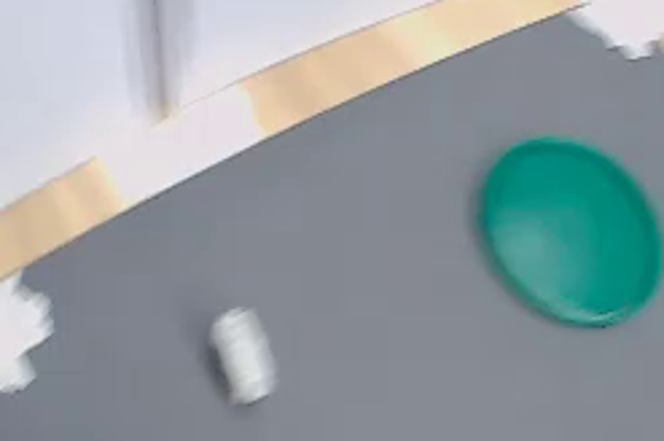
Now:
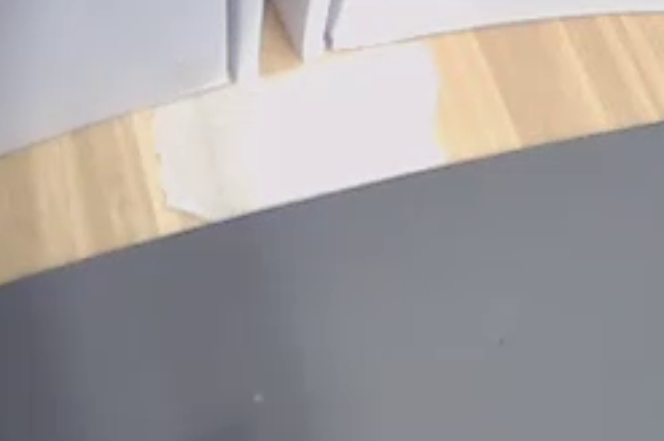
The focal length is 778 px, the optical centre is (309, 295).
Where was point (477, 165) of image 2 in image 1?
[277, 136]
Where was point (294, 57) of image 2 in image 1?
[165, 112]
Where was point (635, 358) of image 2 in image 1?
[393, 205]
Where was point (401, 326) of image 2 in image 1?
[258, 219]
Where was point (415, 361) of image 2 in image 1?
[269, 233]
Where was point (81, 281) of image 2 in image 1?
[93, 239]
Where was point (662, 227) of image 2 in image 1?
[392, 138]
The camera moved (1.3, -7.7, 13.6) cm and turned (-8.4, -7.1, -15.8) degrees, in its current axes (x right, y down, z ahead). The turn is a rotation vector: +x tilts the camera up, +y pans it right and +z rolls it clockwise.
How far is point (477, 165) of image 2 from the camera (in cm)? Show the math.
Same point in image 1: (277, 136)
Lens distortion: too large to triangulate
Estimated depth ≈ 15.9 cm
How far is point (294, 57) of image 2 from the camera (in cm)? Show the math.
Same point in image 1: (165, 112)
Lens distortion: too large to triangulate
Estimated depth ≈ 16.2 cm
